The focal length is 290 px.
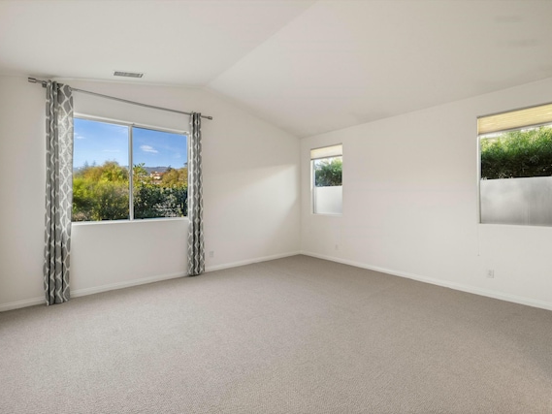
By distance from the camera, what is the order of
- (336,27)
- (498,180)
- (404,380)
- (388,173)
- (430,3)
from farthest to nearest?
(388,173) > (498,180) > (336,27) > (430,3) > (404,380)

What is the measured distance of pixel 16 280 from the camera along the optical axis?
3538 mm

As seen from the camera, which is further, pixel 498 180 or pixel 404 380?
pixel 498 180

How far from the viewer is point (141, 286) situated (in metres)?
4.37

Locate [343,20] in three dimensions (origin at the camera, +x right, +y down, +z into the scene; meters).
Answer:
(0.71, -1.93, 2.98)

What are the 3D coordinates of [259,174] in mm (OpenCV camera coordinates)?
(-334, -677, 5920)

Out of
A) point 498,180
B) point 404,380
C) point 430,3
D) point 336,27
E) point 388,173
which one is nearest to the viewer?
point 404,380

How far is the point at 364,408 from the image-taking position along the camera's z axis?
1.78 meters

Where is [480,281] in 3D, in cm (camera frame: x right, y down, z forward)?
(275, 100, 383)

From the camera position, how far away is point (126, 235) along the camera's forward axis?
4.35m

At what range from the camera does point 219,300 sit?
3745 millimetres

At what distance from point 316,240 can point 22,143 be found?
16.6 ft

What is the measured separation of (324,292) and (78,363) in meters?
2.81

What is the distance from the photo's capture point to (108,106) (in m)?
4.15

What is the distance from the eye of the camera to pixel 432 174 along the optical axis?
14.3ft

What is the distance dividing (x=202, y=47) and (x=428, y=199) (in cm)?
381

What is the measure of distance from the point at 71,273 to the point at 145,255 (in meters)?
0.95

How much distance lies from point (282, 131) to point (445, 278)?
418 cm

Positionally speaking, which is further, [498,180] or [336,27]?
[498,180]

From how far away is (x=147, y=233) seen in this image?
4.56m

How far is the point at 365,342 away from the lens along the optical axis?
2576 mm

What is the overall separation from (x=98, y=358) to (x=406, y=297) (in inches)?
136

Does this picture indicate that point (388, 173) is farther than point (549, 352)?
Yes
